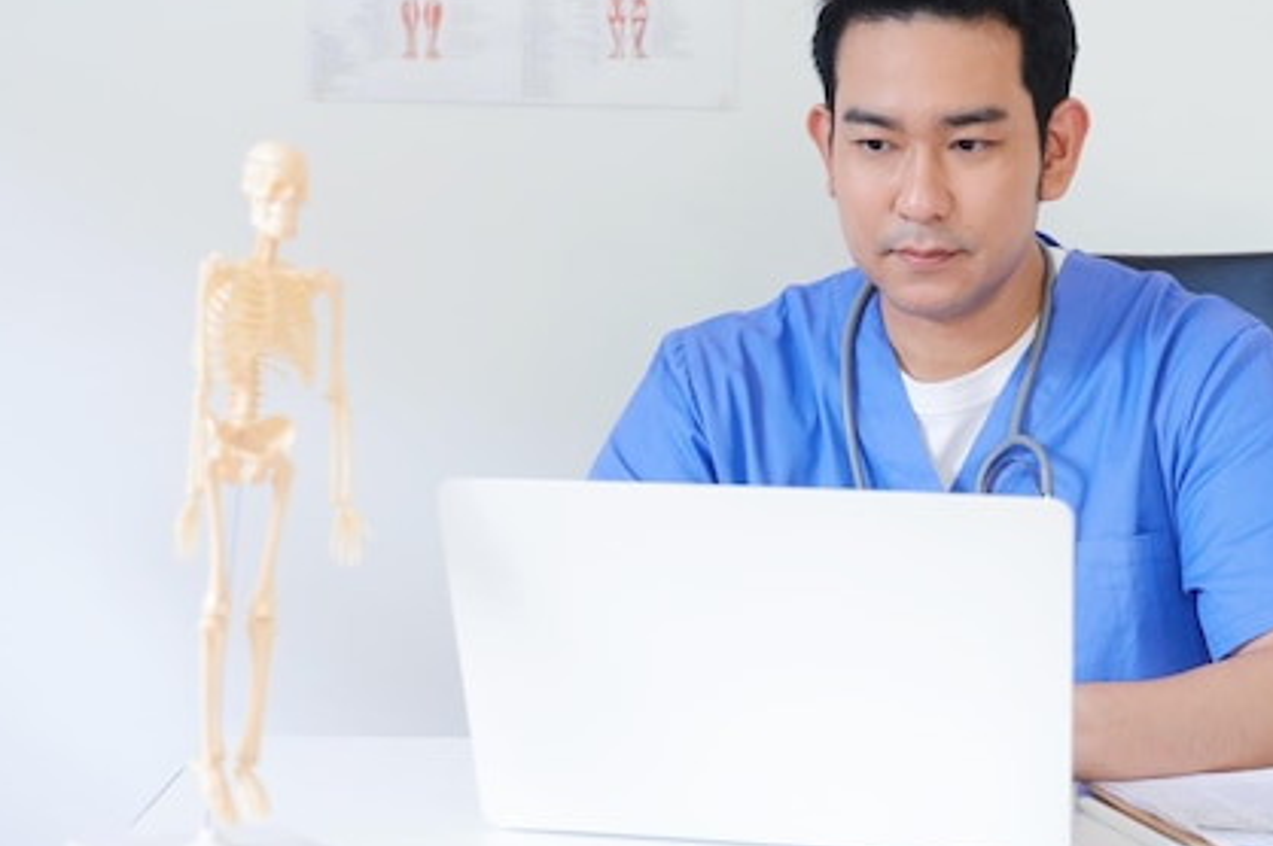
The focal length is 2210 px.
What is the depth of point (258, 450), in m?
1.146
